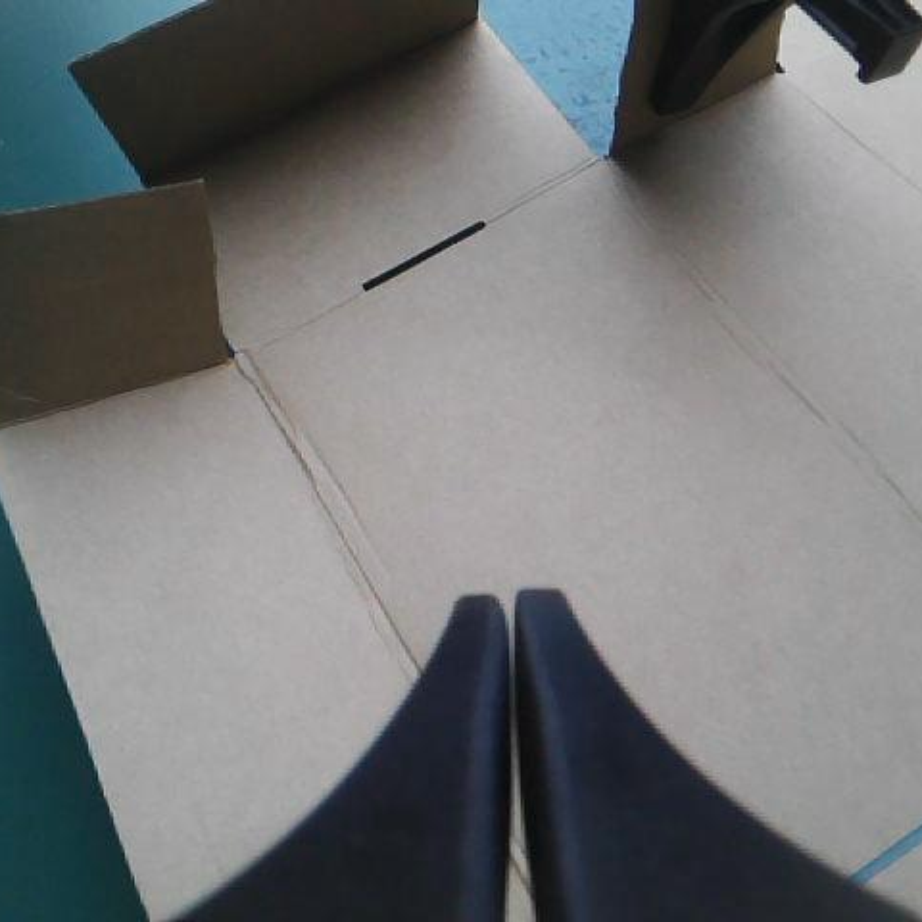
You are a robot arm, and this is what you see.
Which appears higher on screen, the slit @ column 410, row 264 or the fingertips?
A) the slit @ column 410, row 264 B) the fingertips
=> A)
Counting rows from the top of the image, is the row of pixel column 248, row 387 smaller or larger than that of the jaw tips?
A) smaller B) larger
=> A)
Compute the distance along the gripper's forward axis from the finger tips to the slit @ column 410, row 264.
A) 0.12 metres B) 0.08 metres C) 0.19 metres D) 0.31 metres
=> D)
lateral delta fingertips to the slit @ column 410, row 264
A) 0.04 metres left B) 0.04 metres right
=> A)
